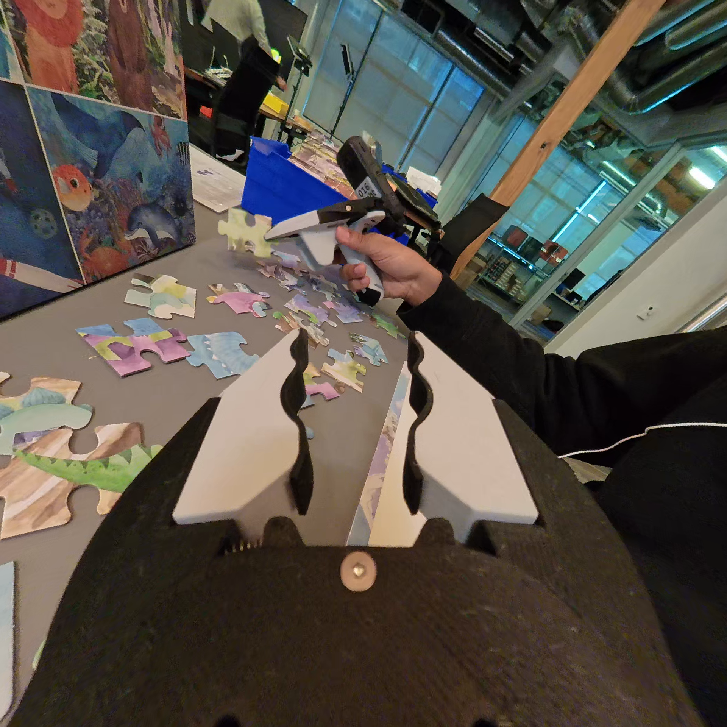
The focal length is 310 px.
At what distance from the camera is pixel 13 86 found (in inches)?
6.07

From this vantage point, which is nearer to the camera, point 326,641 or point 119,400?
point 326,641

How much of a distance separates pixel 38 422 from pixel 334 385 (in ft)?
0.617

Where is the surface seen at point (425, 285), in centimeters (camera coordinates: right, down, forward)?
(8.2, -10.4, 40.7)

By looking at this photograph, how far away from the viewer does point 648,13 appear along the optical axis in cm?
195.3

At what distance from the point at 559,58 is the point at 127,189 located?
4.667 m

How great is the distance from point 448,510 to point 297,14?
6298 mm

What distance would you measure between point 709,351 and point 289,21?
6111 millimetres

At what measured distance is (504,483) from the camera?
68 millimetres

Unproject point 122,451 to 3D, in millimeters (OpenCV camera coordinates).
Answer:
(-121, 44, 153)

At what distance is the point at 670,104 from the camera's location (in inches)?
125.75

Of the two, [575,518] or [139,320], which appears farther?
[139,320]

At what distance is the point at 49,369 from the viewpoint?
16.6 cm

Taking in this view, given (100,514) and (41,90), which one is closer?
(100,514)

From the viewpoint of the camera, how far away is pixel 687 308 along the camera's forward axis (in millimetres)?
2527

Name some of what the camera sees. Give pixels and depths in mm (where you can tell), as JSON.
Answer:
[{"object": "tall puzzle box", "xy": [98, 157], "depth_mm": 207}, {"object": "person", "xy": [244, 59], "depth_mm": 1584}, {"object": "blue bin", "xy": [283, 184], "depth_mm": 481}, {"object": "grey table", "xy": [201, 394]}]

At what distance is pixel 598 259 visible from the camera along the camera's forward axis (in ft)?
13.784

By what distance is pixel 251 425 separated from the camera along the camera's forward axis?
0.083 m
